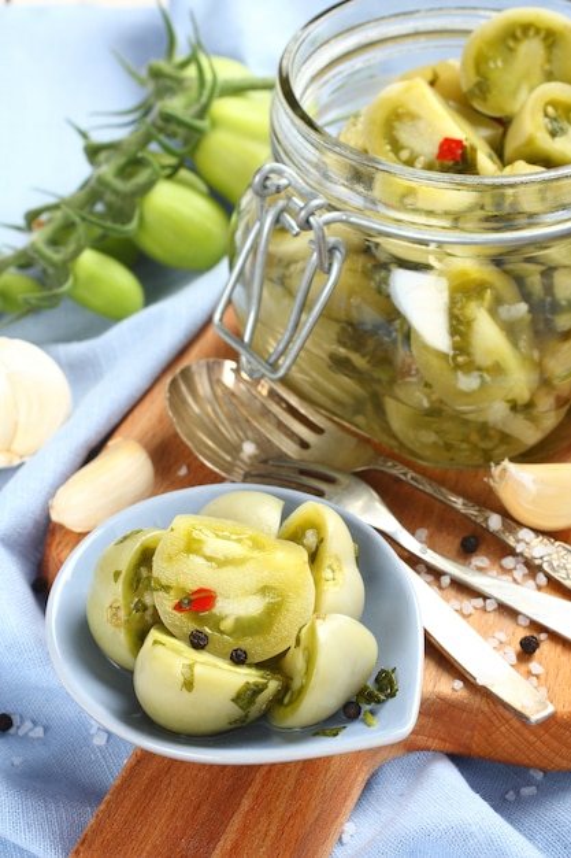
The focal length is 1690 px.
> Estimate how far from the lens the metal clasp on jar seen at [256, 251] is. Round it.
18 in.
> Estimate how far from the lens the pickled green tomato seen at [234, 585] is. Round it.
15 in.
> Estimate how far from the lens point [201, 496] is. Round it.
17 in.
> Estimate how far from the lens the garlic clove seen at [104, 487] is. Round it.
18 in.
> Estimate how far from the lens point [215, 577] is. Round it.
15 in.
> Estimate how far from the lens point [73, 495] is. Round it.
18 in.
